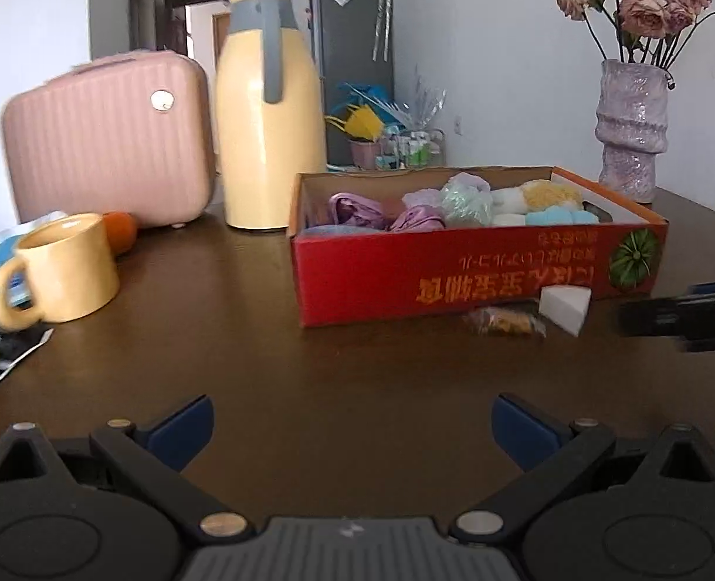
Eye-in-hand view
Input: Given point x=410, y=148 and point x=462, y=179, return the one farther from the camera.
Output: point x=410, y=148
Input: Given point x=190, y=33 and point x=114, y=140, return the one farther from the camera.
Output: point x=190, y=33
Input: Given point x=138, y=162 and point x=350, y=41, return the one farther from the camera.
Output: point x=350, y=41
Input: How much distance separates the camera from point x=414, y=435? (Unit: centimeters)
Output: 22.1
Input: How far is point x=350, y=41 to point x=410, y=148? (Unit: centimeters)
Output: 128.4
